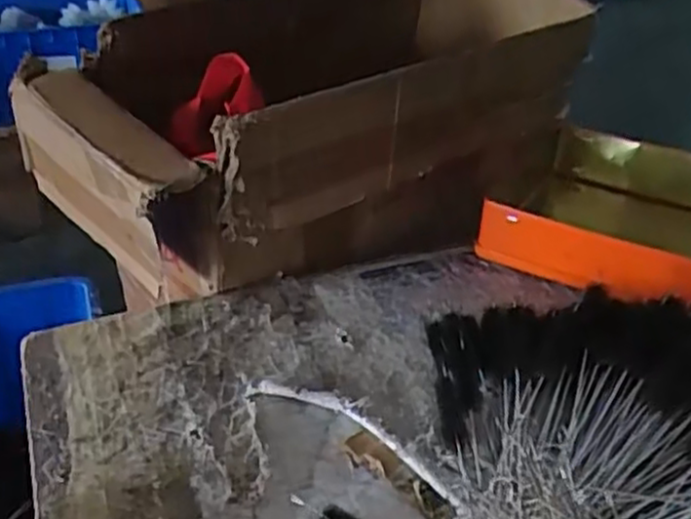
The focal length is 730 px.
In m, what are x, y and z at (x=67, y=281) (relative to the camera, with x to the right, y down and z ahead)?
(-0.391, 0.031, 1.024)

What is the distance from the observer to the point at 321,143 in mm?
624

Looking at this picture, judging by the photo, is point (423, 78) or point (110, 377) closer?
point (110, 377)

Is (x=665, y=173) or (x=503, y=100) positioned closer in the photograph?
(x=503, y=100)

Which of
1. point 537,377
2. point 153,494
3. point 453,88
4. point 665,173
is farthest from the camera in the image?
point 665,173

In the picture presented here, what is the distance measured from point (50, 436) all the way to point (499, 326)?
35.5 centimetres

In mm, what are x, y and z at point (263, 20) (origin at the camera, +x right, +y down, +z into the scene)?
(-83, -242, 734)

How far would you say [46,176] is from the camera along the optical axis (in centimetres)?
71.7

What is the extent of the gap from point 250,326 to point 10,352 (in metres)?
0.573

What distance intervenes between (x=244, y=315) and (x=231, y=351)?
1.78 inches

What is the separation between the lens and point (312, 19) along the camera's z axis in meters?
0.757

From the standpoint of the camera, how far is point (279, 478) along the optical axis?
513 mm

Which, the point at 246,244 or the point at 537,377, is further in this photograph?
the point at 246,244

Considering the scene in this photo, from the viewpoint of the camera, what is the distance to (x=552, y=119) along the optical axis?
0.806 m

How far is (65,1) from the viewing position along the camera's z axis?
1.942m

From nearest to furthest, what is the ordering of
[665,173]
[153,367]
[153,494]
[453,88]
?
[153,494] → [153,367] → [453,88] → [665,173]

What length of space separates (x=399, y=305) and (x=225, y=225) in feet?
0.574

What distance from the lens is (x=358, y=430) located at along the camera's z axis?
549 millimetres

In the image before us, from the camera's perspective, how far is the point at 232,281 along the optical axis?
0.691 meters

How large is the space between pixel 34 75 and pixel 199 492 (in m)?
0.413

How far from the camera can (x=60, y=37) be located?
1816mm

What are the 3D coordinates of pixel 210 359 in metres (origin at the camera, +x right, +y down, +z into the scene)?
(-0.112, 0.082, 0.605)

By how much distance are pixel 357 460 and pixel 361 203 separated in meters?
0.273
